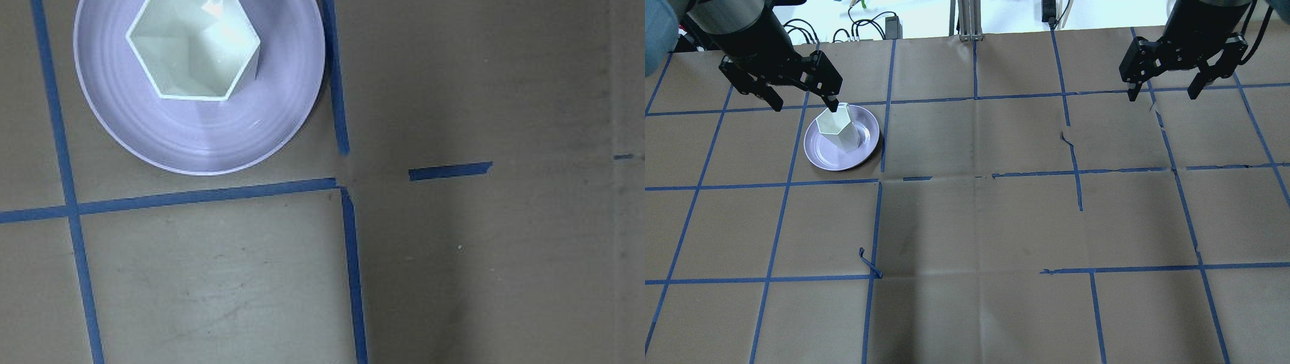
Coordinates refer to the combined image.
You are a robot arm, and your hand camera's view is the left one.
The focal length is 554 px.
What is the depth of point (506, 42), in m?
0.472
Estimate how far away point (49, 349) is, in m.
0.506
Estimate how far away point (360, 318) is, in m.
0.509
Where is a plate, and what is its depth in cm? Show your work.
Position in the image: (188, 144)
Edge pixels: (73, 51), (323, 51)
Span in the image = 323 - 73 = 250 px
True span ≈ 20.0 cm
Depth = focal length * true span / span in the image = 554 * 20.0 / 250 = 44.3 cm
